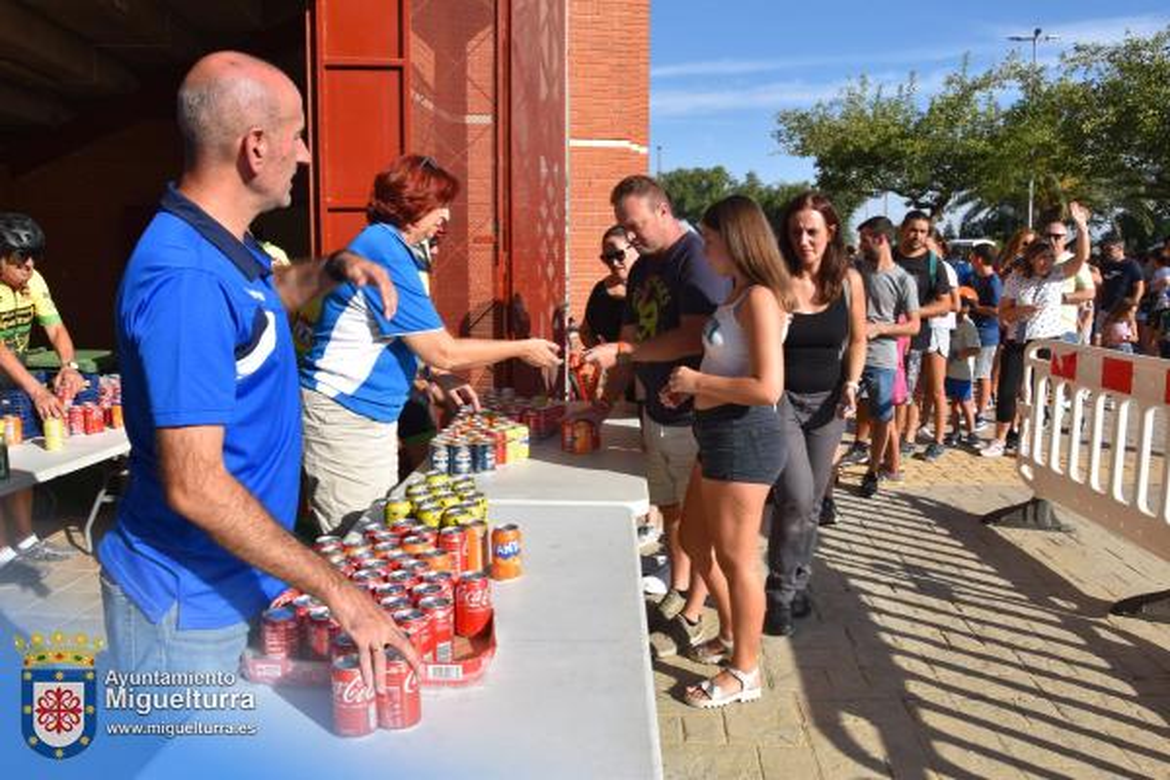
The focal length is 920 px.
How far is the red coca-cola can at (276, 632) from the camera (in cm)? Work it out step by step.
Edge pixels: (280, 606), (280, 658)
Physical span ≈ 10.4 cm
Span in pixels = 658 - 606 = 52 px
Depth = focal length · physical span / span in pixels = 920 · 10.4 / 52 = 184.0 cm
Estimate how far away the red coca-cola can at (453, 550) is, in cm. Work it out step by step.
Edge pixels: (452, 526), (454, 573)
Physical span ≈ 12.4 cm
Span in pixels = √((454 - 452)² + (573 - 526)²) = 47 px
Depth = focal length · physical span / span in pixels = 920 · 12.4 / 47 = 242.7 cm
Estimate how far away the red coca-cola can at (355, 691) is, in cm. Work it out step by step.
Edge pixels: (352, 652), (356, 737)
Physical span ≈ 15.3 cm
Span in pixels = √((356 - 352)² + (737 - 652)²) = 85 px
Depth = focal length · physical span / span in pixels = 920 · 15.3 / 85 = 165.6 cm
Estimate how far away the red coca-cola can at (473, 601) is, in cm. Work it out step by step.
Edge pixels: (471, 572), (473, 637)
Physical span ≈ 14.5 cm
Span in pixels = √((473 - 471)² + (637 - 572)²) = 65 px
Depth = focal length · physical span / span in pixels = 920 · 14.5 / 65 = 205.2 cm
